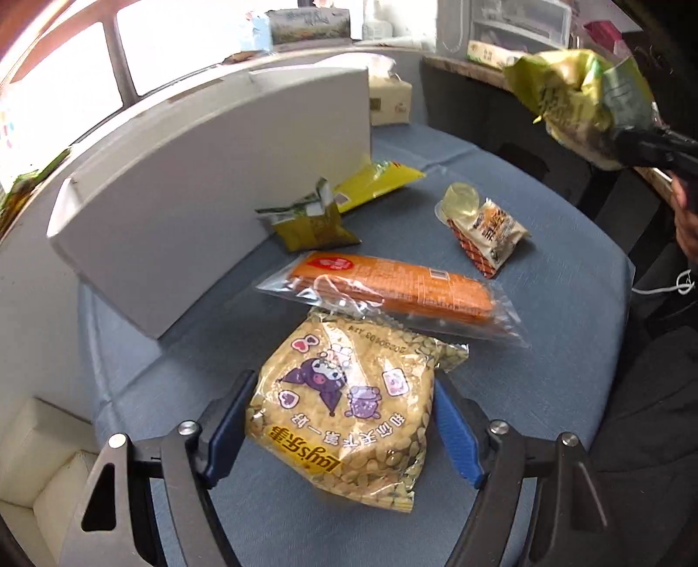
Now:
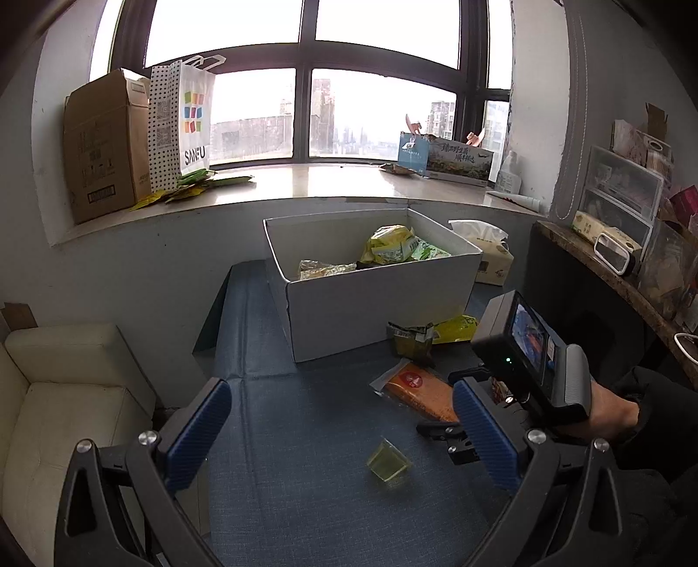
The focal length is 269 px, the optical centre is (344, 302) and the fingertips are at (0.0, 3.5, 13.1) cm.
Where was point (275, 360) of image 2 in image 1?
[138, 350]
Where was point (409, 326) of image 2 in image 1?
[292, 201]
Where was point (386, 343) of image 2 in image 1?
[268, 245]
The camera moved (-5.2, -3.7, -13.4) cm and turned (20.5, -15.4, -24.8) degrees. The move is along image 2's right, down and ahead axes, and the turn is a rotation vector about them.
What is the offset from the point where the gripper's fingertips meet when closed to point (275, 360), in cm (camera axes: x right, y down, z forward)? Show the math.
In image 1: (138, 350)
Lens distortion: too large to triangulate
Depth ≈ 33.3 cm
Right of the camera ≈ -8.9 cm
Down from the camera ≈ 7.5 cm
From the fingertips = (right, down, depth) − fingertips = (-8.9, 7.5, 33.3) − (0.0, 3.5, 13.1) = (-8.9, 4.0, 20.2) cm
Between the fingers? no
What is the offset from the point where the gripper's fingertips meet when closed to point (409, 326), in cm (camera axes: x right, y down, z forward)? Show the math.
In image 1: (292, 201)
Lens distortion: too large to triangulate
Depth ≈ 38.0 cm
Right of the camera ≈ 9.5 cm
Down from the camera ≈ 3.4 cm
From the fingertips = (right, down, depth) − fingertips = (9.5, 3.4, 38.0) − (0.0, 3.5, 13.1) = (9.5, -0.1, 24.9) cm
Between the fingers? no
